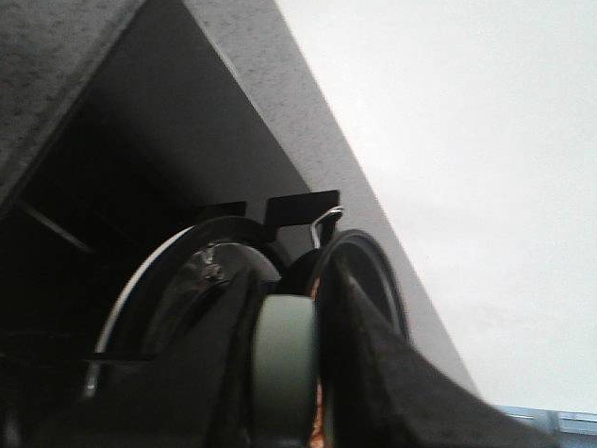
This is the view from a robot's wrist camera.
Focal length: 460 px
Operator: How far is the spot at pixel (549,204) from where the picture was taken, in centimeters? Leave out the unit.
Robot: 48.9
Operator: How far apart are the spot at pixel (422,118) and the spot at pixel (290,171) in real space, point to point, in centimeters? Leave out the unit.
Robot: 14.9
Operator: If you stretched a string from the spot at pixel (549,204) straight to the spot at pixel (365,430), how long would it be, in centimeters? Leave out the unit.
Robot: 49.1
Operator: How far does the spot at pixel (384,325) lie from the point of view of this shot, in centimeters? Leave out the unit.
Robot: 8.9
